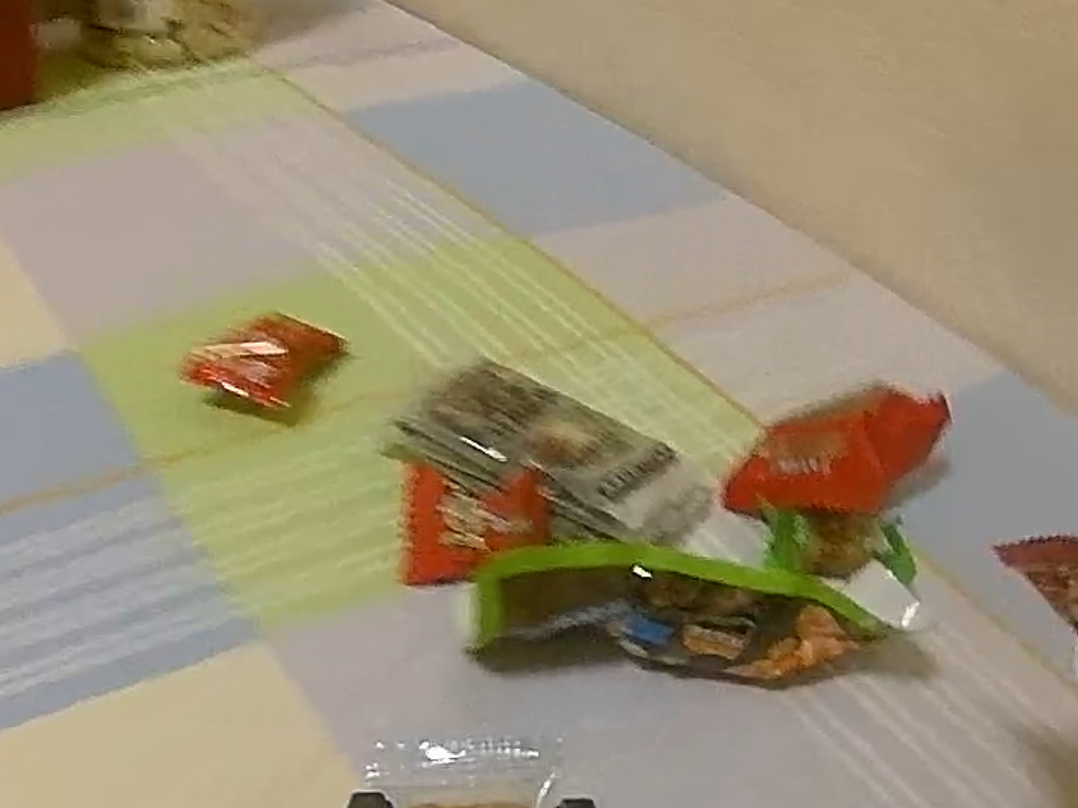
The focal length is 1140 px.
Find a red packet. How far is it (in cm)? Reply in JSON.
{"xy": [452, 527], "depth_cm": 28.5}
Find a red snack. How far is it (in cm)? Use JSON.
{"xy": [858, 445], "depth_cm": 29.3}
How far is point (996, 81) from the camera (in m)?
0.36
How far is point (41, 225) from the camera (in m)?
0.42
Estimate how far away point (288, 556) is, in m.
0.30
